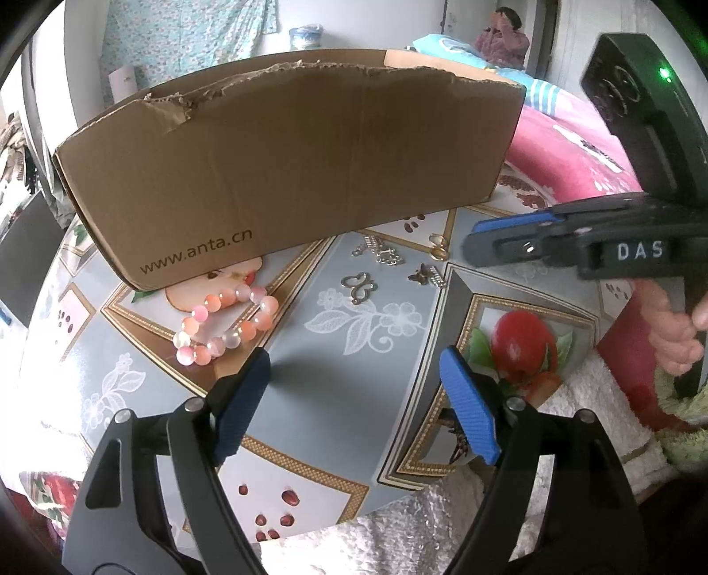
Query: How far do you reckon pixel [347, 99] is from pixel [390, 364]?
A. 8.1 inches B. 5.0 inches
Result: B
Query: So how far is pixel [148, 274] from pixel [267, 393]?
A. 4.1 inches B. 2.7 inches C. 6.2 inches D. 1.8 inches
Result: A
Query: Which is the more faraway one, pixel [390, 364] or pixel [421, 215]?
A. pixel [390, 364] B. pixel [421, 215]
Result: B
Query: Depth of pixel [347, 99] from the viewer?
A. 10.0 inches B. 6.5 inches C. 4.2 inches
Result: C
